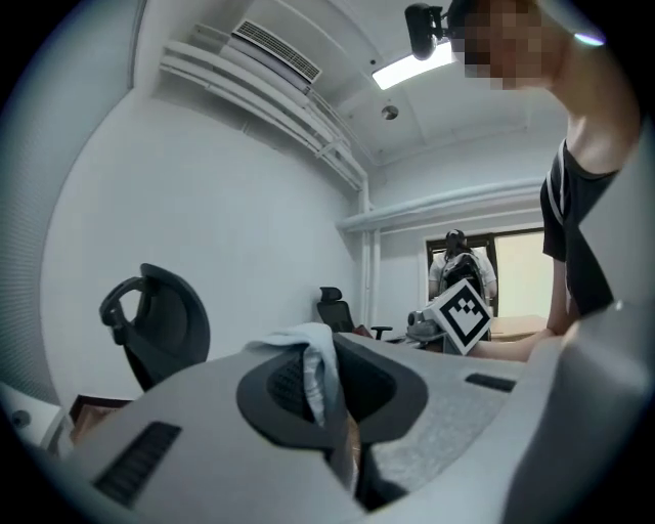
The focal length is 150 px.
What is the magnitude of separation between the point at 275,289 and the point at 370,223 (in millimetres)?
1542

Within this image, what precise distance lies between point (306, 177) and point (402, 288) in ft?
6.85

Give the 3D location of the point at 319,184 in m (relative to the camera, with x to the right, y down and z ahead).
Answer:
(-0.118, -1.099, 2.215)

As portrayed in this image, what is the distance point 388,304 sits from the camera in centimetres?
213.9

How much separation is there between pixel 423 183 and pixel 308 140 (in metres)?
1.72

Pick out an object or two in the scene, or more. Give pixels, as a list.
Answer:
- cloth (300, 339)
- chair (154, 321)

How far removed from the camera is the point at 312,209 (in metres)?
2.04

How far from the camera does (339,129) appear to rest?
5.917ft

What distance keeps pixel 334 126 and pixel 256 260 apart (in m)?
1.89

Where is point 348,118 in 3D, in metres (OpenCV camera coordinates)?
(0.311, -2.079, 1.842)

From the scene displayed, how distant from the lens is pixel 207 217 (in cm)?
108.3

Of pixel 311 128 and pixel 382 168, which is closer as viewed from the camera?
pixel 311 128

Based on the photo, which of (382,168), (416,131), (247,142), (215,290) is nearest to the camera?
(215,290)

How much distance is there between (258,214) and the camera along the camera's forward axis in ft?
4.76

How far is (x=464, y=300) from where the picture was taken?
0.18m

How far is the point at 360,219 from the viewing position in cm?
211.4

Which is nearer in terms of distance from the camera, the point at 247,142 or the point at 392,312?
the point at 247,142

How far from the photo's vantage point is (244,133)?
135.4 cm
